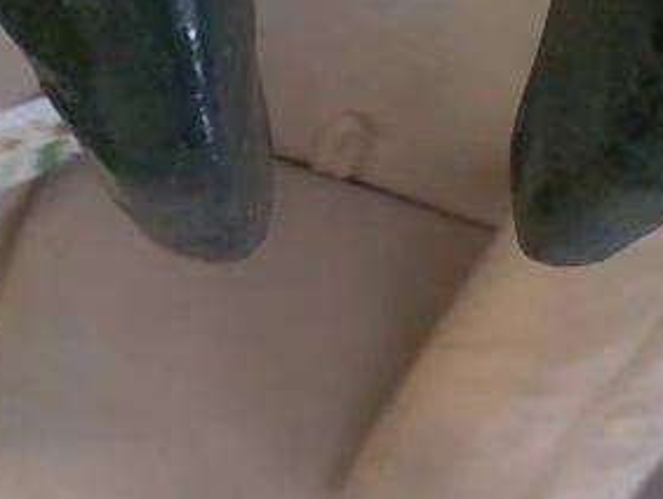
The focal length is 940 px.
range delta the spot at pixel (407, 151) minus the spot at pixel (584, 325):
123 millimetres.
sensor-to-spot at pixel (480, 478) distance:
832 millimetres.
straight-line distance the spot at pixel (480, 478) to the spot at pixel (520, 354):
122 millimetres.
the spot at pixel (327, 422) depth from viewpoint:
918 millimetres.
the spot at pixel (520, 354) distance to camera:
800 millimetres.
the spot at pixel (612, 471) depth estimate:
847 millimetres.
